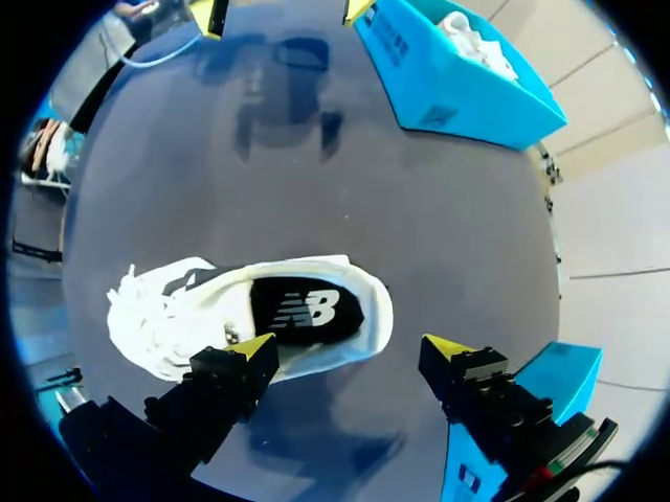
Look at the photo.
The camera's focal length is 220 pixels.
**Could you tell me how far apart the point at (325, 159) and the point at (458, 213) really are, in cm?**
17.9 cm

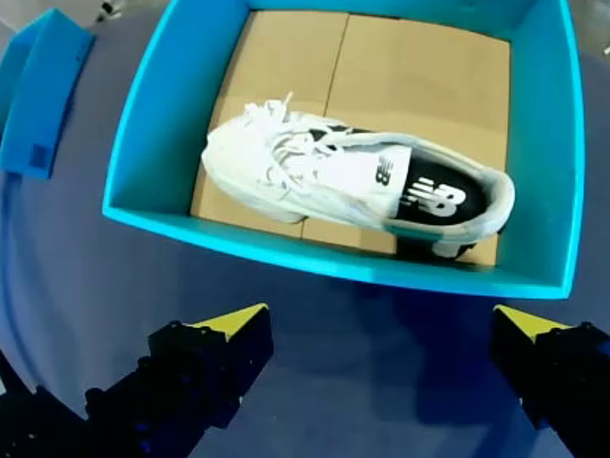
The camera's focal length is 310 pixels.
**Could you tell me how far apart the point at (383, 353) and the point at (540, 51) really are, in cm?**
35.7 cm

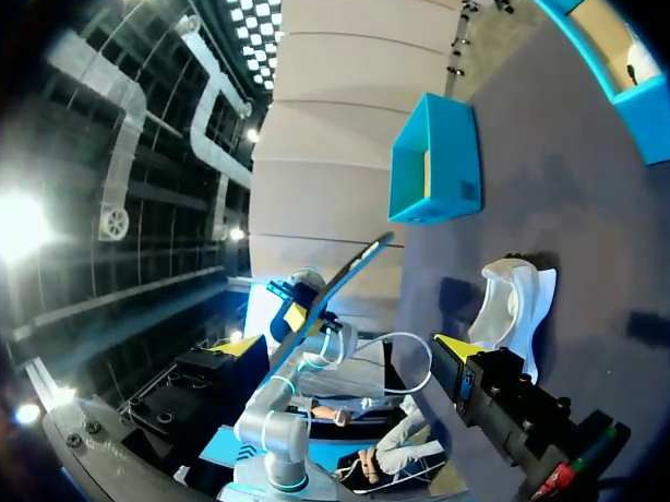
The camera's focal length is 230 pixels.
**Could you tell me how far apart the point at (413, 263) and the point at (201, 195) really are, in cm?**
605.6 cm

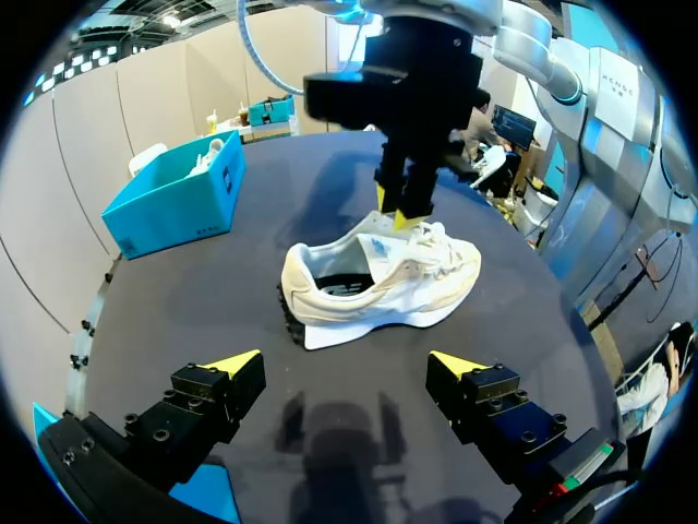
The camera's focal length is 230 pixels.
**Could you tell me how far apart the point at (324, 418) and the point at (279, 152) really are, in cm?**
80.8 cm

